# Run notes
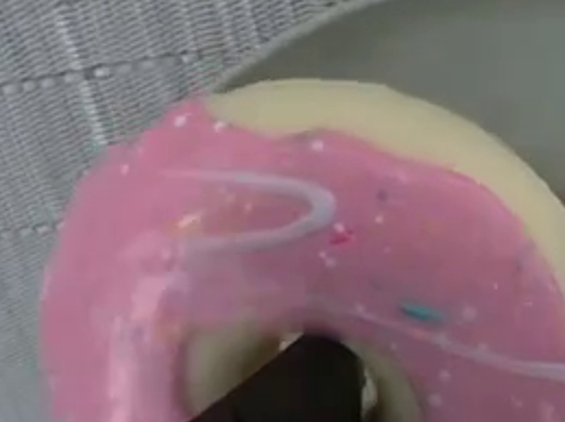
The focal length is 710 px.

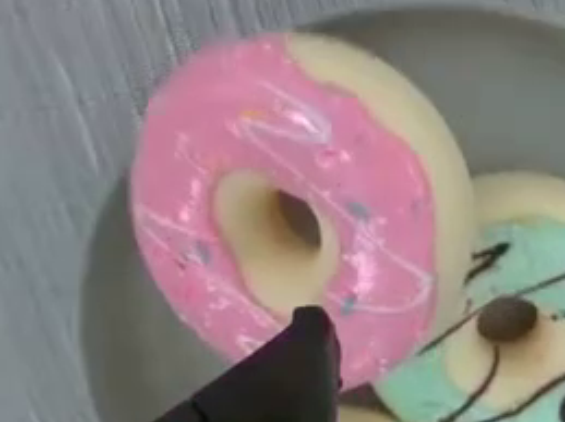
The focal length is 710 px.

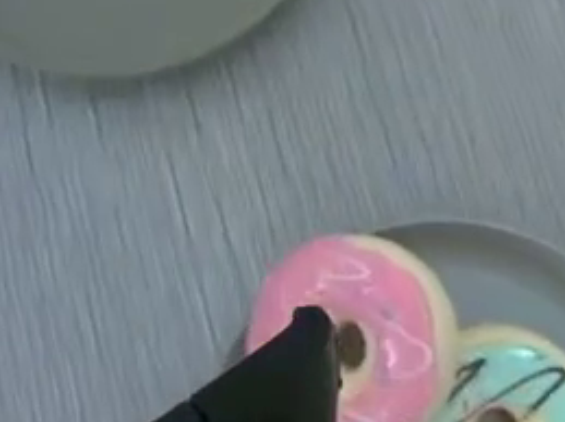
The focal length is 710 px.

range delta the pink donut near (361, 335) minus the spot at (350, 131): -7.1 cm
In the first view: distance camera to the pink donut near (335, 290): 8.3 cm
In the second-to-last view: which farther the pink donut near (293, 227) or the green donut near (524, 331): the green donut
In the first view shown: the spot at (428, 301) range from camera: 8.1 cm
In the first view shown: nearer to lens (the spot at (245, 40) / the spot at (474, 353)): the spot at (474, 353)
